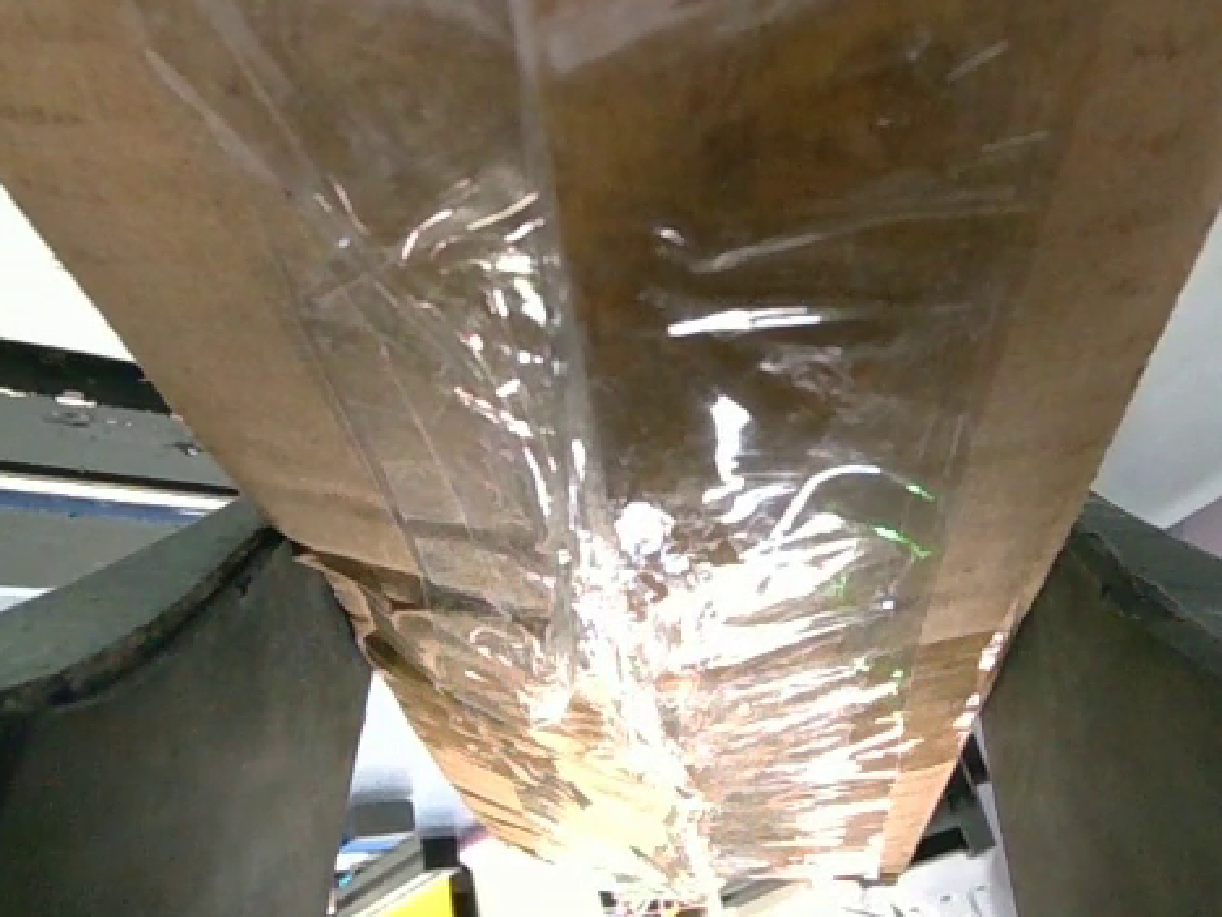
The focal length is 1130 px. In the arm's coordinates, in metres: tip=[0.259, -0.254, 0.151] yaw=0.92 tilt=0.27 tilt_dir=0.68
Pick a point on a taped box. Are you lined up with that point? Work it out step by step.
Taped box: pixel (599, 58)
Going straight down, the gripper lands at: (676, 436)
Error right in the picture ≈ -0.010 m
Error up in the picture ≈ 0.094 m
Picture right, in the arm's axes = (cos(yaw), sin(yaw)) = (cos(0.92), sin(0.92)) = (0.606, 0.796)
Picture up, in the arm's axes = (-sin(yaw), cos(yaw)) = (-0.796, 0.606)
Move = error right · picture right + error up · picture up = -0.010 · (0.606, 0.796) + 0.094 · (-0.796, 0.606) = (-0.081, 0.049) m
Target = tip + move = (0.259, -0.254) + (-0.081, 0.049) = (0.178, -0.205) m
Length of the move = √((-0.081)² + 0.049²) = 0.095 m
Lined up (within 0.02 m)? 0.095 ≥ 0.02, so no
